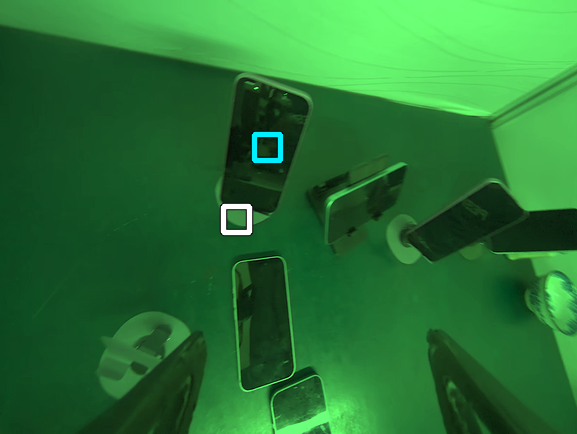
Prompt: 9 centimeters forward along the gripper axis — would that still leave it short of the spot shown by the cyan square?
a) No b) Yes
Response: b)

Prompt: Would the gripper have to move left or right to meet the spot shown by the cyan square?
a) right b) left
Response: b)

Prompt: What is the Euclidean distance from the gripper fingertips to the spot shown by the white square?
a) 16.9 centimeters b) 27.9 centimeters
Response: b)

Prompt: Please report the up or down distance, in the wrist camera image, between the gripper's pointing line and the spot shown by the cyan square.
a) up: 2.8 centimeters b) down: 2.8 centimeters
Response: a)

